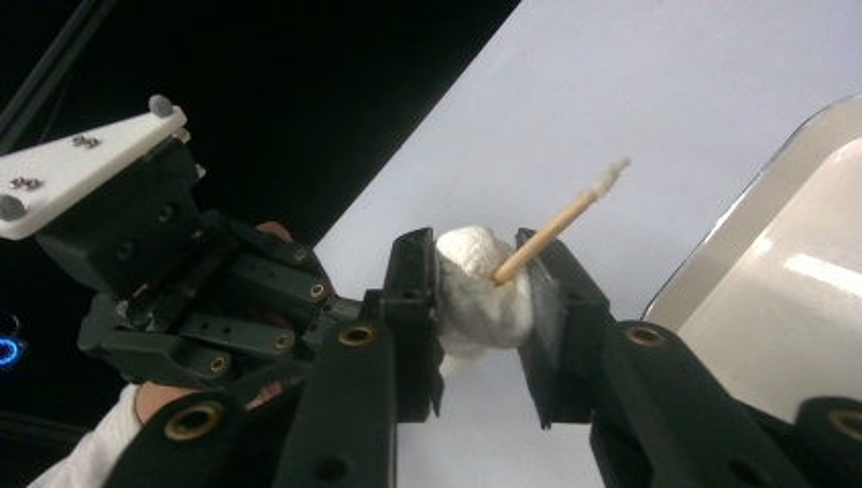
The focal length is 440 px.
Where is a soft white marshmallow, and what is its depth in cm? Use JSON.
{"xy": [482, 310], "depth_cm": 9.1}
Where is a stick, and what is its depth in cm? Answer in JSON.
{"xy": [515, 267], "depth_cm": 9.1}
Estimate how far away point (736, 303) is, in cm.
18.0
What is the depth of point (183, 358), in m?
0.151
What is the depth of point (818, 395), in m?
0.150
